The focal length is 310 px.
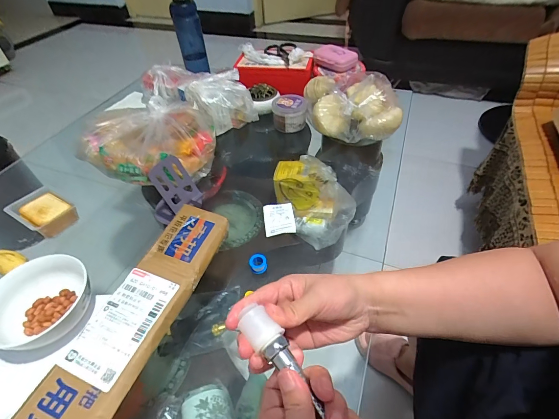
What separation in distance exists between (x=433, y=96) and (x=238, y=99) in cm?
146.3

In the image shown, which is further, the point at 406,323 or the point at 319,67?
the point at 319,67

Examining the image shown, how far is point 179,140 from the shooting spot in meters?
0.589

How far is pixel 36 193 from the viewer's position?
53.8 cm

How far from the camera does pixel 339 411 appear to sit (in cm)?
21.5

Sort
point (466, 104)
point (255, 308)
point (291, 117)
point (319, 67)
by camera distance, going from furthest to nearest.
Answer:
point (466, 104), point (319, 67), point (291, 117), point (255, 308)

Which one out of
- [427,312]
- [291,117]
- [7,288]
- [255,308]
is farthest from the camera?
[291,117]

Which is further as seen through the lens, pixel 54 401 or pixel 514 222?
pixel 514 222

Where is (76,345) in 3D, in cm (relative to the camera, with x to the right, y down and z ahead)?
(-22.8, 15.3, 34.8)

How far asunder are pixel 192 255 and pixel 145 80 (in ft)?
1.892

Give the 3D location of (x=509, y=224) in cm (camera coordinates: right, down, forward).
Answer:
(54.1, 3.6, 72.9)

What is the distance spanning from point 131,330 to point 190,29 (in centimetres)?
77.4

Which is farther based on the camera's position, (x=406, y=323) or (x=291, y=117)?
(x=291, y=117)

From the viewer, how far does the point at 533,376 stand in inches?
12.41

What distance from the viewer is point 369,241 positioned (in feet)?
3.423

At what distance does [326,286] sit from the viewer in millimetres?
283

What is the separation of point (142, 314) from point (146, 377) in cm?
22.5

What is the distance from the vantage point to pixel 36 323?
1.313 feet

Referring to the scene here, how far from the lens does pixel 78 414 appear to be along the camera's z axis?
0.999 feet

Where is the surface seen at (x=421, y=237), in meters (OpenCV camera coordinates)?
(0.674, 0.134, 1.472)

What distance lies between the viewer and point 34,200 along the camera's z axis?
52.3 cm

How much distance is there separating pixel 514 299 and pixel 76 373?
449 mm

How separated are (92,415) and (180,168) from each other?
0.334 meters
